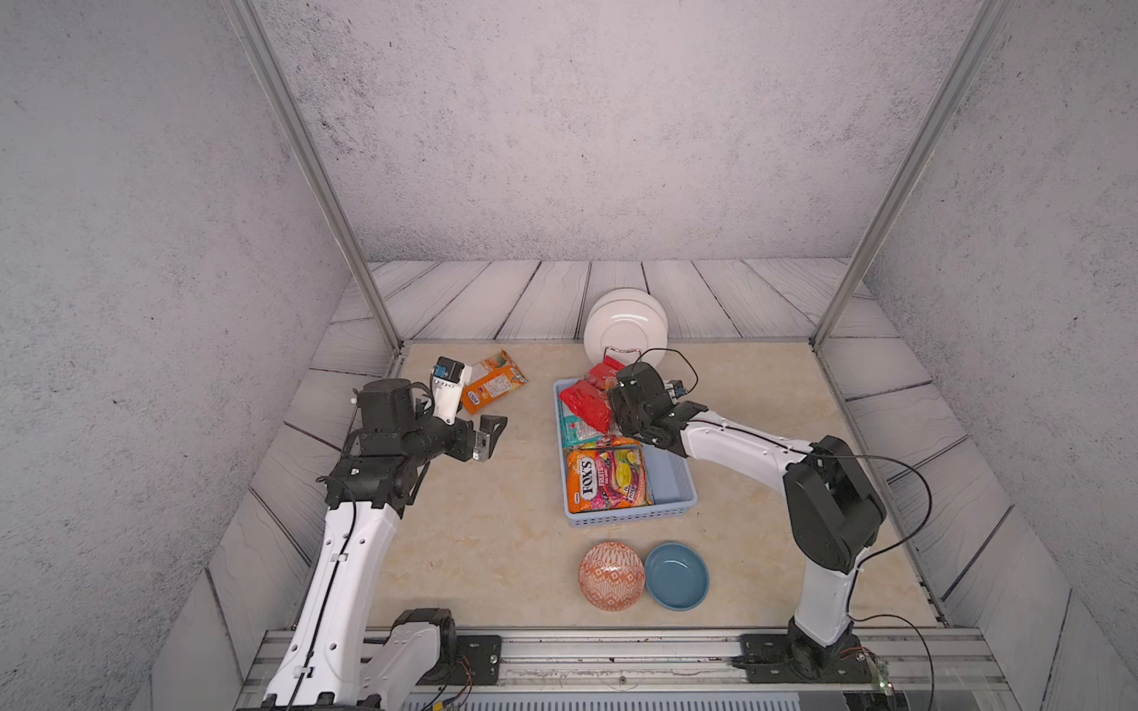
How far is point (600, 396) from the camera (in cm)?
91.9
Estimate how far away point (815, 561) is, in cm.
52.4
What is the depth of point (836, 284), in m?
1.13
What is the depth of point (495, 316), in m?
1.21
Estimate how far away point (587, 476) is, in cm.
90.6
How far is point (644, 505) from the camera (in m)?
0.87
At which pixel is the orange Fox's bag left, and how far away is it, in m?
(598, 479), 0.895 m
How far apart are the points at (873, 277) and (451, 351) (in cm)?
106.7
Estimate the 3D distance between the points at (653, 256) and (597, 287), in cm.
16.1
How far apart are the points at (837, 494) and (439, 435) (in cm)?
52.1
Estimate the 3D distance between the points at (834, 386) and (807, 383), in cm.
11.5
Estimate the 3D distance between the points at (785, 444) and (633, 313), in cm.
55.7
